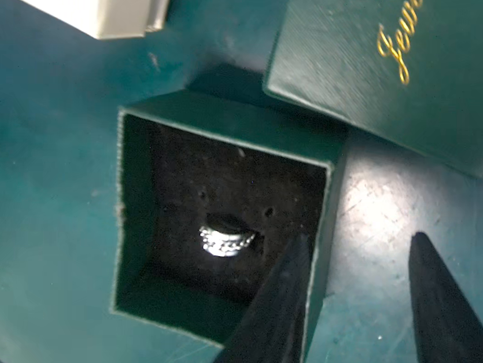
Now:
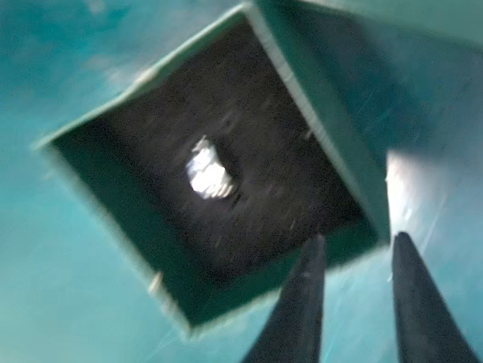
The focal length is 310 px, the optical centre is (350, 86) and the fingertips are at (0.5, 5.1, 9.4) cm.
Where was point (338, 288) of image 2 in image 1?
[328, 339]
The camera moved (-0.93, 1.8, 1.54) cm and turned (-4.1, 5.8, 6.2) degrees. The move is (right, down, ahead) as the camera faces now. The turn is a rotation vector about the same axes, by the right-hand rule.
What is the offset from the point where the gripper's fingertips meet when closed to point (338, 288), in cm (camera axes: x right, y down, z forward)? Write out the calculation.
Same point in image 1: (328, 339)
Lens distortion: small, but non-square pixels can throw off triangulation
Estimated depth: about 14.0 cm
Right of the camera: about -0.6 cm
Down from the camera: about 8.5 cm
Offset = (right, down, depth) - fingertips = (-0.6, 8.5, 14.0) - (0.5, 5.1, 9.4) = (-1.1, 3.4, 4.6) cm
Is that point where the fingertips would close? no
